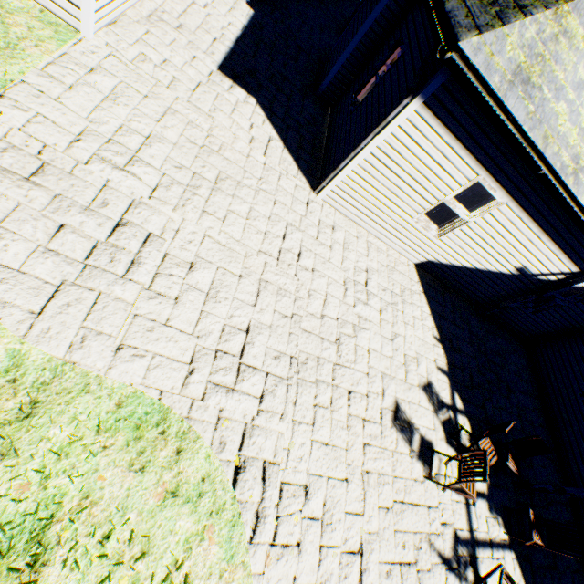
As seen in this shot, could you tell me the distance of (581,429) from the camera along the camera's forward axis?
8.77m

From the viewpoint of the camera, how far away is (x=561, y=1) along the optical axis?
4492 millimetres

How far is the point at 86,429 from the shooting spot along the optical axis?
2.99m

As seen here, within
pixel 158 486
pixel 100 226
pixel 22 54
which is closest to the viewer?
pixel 158 486

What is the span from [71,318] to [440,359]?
24.3 ft

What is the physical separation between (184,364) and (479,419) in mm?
7239

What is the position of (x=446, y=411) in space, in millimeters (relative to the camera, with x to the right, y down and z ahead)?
(3470, 2671, 6551)

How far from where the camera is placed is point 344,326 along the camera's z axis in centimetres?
571

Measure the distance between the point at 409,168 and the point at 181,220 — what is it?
4504 millimetres

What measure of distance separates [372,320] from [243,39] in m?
7.85

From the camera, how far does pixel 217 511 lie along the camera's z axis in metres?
3.37

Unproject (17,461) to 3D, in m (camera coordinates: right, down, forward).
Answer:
(-2.49, 1.53, 2.65)

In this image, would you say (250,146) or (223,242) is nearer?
(223,242)

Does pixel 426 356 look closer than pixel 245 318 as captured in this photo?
No

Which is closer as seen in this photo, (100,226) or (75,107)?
(100,226)

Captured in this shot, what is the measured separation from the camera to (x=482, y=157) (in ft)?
17.9

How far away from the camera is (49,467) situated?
274 centimetres

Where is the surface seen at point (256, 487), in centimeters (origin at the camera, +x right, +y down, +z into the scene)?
(-45, 248, 370)

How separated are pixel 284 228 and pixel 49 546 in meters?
5.13

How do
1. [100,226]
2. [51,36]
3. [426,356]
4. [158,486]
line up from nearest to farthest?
[158,486], [100,226], [51,36], [426,356]

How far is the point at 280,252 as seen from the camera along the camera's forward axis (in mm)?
5473

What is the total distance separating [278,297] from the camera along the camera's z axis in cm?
504

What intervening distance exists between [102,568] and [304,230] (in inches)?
217
